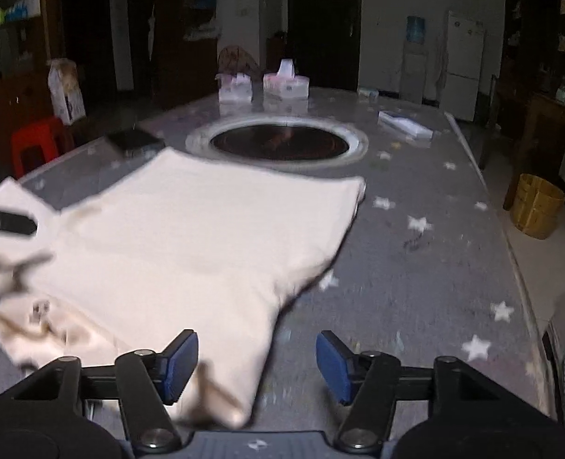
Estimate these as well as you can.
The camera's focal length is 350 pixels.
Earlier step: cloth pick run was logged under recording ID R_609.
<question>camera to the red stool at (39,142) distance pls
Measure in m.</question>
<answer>1.58 m.</answer>
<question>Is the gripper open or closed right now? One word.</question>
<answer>Open</answer>
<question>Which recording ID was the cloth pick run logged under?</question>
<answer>The cloth pick run was logged under R_609.</answer>
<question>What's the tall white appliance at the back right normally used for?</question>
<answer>Keeping food cold</answer>
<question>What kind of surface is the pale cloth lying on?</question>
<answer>Dark grey tabletop with white stars</answer>
